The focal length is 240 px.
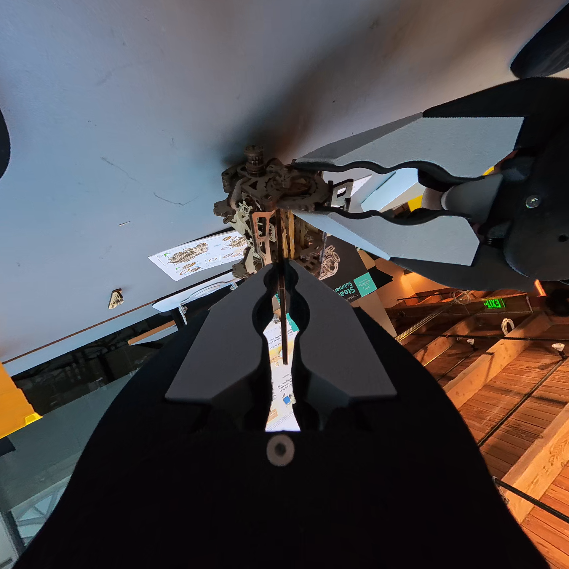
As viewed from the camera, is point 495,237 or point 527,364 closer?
point 495,237

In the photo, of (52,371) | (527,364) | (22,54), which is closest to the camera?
(22,54)

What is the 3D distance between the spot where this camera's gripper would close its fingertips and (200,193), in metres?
0.088

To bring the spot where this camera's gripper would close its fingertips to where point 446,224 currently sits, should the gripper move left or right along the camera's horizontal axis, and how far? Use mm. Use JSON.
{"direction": "right", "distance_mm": 86}

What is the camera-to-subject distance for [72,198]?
129 mm

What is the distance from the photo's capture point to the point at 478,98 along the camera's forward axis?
10.7cm

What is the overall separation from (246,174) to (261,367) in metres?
0.126

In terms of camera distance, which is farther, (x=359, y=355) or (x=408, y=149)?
(x=408, y=149)

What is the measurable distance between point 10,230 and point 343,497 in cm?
19.3

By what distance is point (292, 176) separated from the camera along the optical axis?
14.1cm

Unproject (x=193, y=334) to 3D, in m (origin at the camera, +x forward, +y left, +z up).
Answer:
(0.084, 0.032, -0.018)

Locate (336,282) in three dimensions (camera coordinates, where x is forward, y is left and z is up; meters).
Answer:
(0.482, -0.105, 0.004)

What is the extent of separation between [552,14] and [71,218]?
357 mm

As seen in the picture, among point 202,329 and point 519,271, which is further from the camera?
point 519,271

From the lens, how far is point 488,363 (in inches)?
149.04

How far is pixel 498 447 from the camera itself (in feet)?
9.430

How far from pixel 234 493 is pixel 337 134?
220mm

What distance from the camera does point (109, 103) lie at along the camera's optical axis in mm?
93

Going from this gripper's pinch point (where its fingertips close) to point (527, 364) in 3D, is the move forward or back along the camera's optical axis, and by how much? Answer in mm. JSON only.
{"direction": "forward", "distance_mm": 3563}

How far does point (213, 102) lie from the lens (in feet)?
0.371

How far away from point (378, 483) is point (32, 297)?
295 mm

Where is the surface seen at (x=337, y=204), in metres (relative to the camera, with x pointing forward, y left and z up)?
(0.150, -0.034, 0.051)

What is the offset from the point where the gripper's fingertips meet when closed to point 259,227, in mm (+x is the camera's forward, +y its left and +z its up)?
(-6, 14, 22)

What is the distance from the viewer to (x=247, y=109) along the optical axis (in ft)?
0.415

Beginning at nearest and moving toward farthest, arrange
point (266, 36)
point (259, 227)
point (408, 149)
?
point (266, 36), point (408, 149), point (259, 227)

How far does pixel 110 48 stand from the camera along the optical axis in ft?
0.254

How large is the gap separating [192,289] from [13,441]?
5040mm
